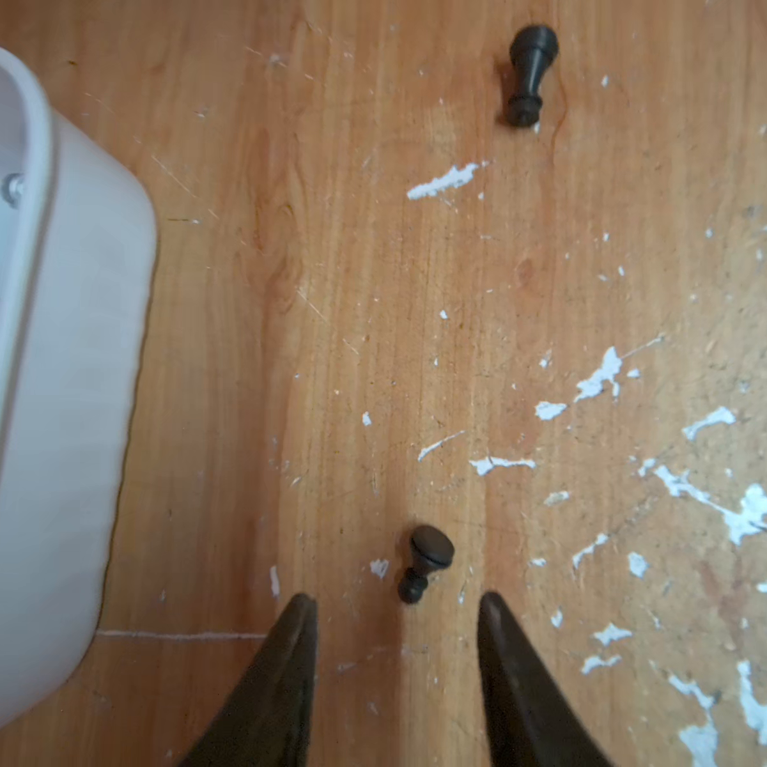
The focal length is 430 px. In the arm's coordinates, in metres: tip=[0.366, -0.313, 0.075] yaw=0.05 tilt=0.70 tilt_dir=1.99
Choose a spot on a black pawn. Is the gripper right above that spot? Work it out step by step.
Black pawn: pixel (431, 547)
Where the gripper would land: (434, 564)
Offset right in the picture ≈ -0.001 m
Offset up in the picture ≈ 0.005 m
Picture right, in the arm's axes = (cos(yaw), sin(yaw)) = (cos(0.05), sin(0.05)) = (0.999, 0.050)
Picture up, in the arm's axes = (-sin(yaw), cos(yaw)) = (-0.050, 0.999)
Move = offset right × picture right + offset up × picture up = -0.001 × (0.999, 0.050) + 0.005 × (-0.050, 0.999) = (-0.001, 0.005) m
New position = tip + move = (0.366, -0.313) + (-0.001, 0.005) = (0.365, -0.308) m
Distance to move = √((-0.001)² + 0.005²) = 0.005 m
Lined up (within 0.02 m)? 0.005 < 0.02, so yes
